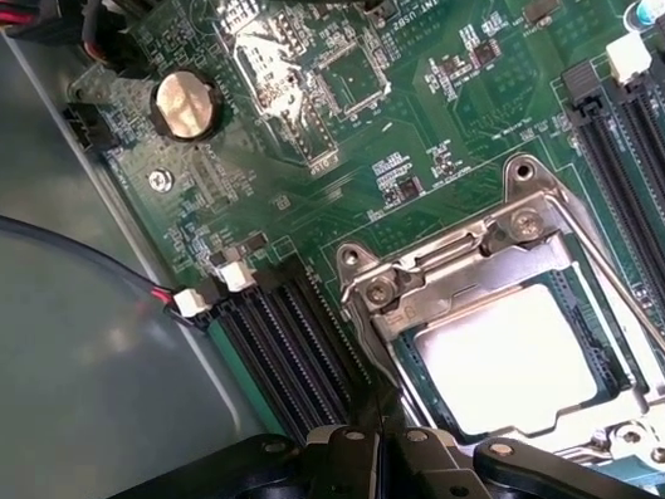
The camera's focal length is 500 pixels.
Input: Depth to the spot at pixel column 660, row 404, please. Answer in m. No need to be exact. Leave out the unit.
Output: 0.14
Input: Which sits further from the lens, the spot at pixel column 208, row 146 or the spot at pixel column 97, row 395?
Output: spot at pixel column 208, row 146
Input: Please report the distance between the lens and the spot at pixel column 463, row 145. Answer in m. No need to be exact. Leave out the unit.
Output: 0.14
Input: Tell which is farther away: the spot at pixel column 247, row 376 or the spot at pixel column 653, row 353.
Output: spot at pixel column 247, row 376
Input: What distance separates the spot at pixel column 653, row 353 from the spot at pixel column 247, row 376 in m? No need to be exact. Leave out the unit.
Output: 0.13
